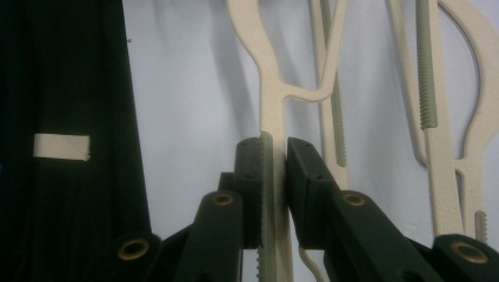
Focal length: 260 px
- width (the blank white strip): 2.0 cm
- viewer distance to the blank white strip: 20.2 cm
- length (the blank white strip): 4.5 cm
